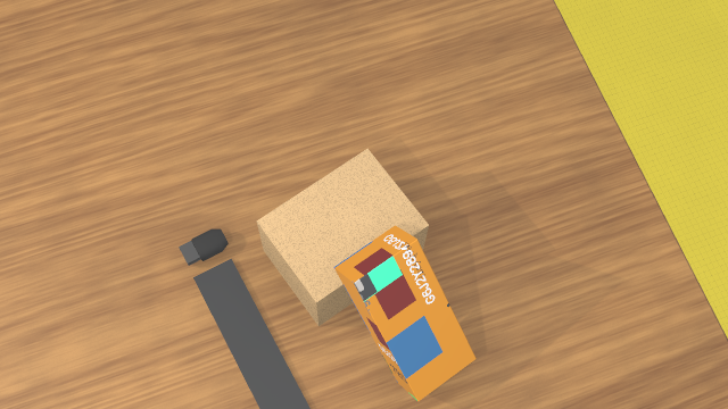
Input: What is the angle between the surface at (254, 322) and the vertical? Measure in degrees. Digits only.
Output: 90
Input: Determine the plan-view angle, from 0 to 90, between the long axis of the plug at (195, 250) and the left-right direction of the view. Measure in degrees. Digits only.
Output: 30
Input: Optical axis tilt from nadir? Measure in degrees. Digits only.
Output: 22
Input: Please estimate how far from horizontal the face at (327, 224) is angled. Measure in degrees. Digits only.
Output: 0
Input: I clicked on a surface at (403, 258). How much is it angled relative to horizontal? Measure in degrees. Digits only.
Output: 43
